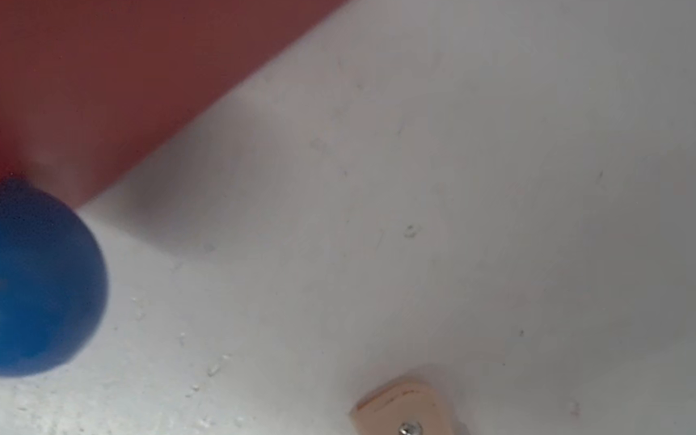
How far away from the viewer does the spot at <506, 279> sit? Reply in plain English.
Estimated at 5.5 in.
What depth would a depth sensor at the camera report for the spot at <177, 336>? Reply in plain English.
Depth: 5.2 in.
Depth estimate for the spot at <500, 186>, please. Reply in plain English.
5.5 in.
Any idea how far the spot at <40, 419> is from the spot at <177, 336>? Reply in plain English.
Around 1.7 in, point to point.
Let me know whether the spot at <448, 78> is farther from the camera than 4 in. (yes/no)
Yes
How far away from the viewer does the spot at <40, 419> sit? Reply in plain English.
I'd say 5.1 in.
